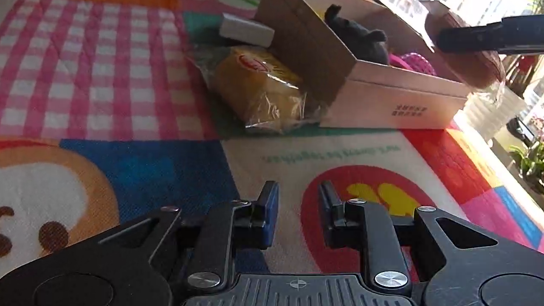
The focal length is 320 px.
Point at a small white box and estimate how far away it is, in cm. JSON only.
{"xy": [247, 29], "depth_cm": 27.4}
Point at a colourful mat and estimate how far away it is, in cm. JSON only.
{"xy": [83, 51], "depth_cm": 21.4}
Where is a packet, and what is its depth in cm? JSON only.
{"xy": [483, 68], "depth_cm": 20.5}
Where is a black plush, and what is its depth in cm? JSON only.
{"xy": [355, 39], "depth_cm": 28.6}
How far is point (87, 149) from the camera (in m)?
0.157
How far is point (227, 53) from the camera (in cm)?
24.1
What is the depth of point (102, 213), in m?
0.134
